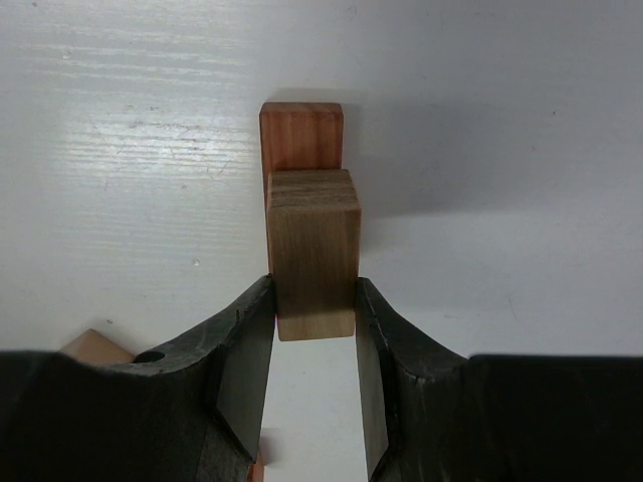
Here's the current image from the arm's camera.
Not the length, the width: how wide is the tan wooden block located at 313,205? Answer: 3.0 centimeters
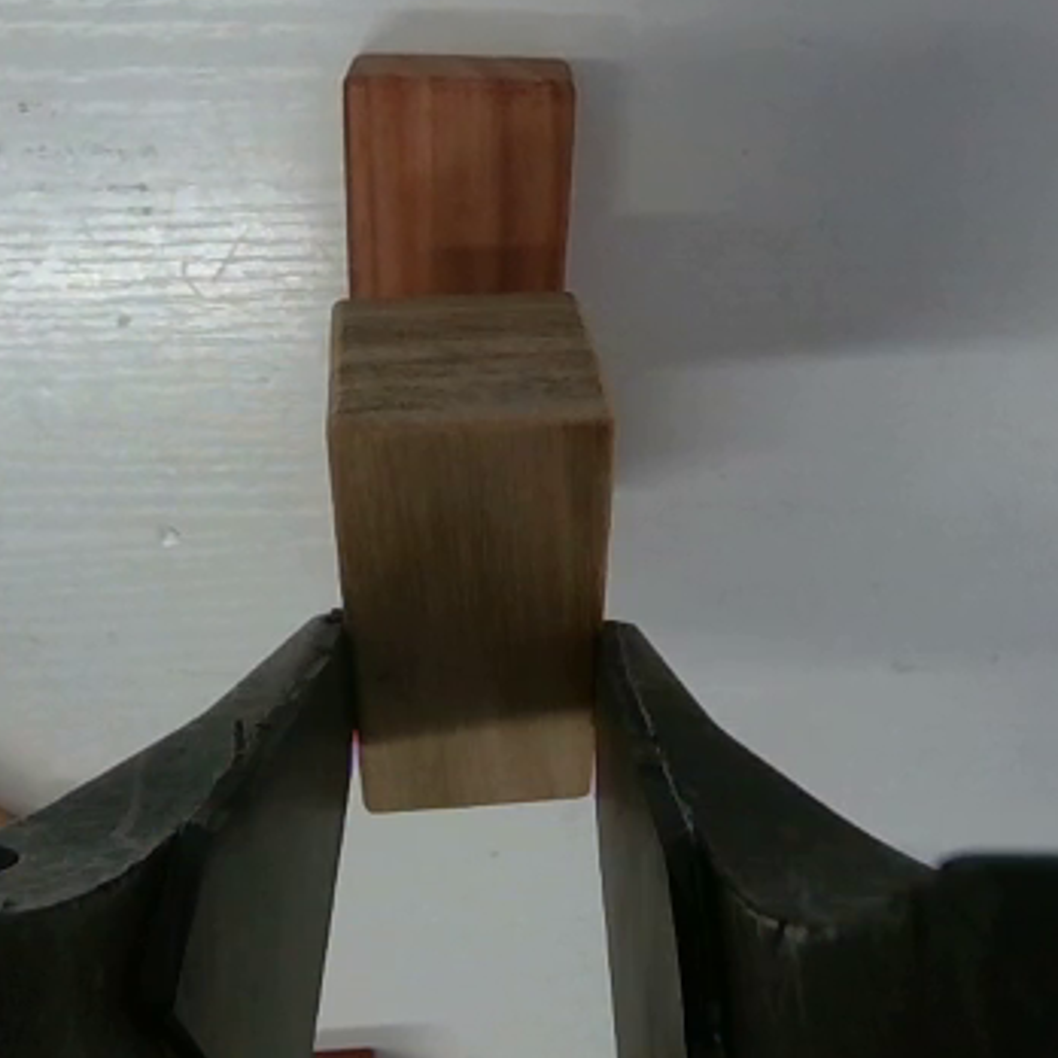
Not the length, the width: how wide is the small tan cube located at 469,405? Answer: 2.9 centimeters
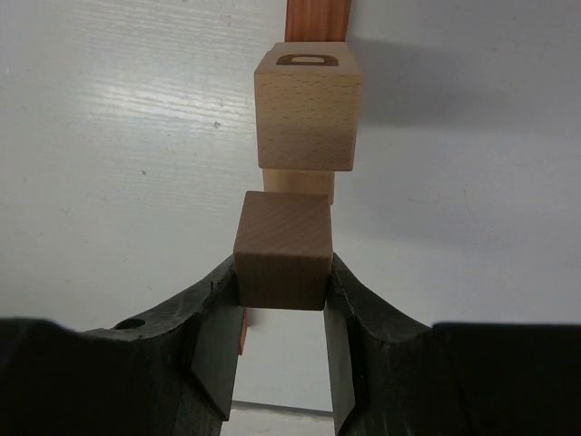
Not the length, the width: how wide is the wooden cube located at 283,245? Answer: 3.0 centimeters
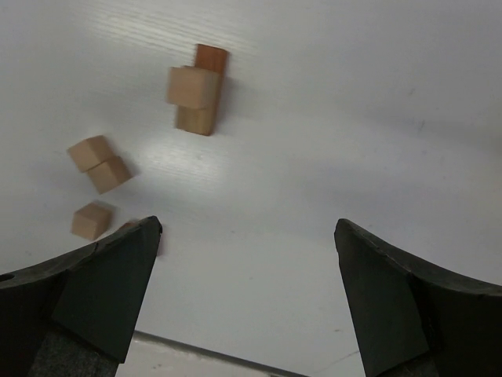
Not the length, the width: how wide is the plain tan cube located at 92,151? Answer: 4.0 centimeters
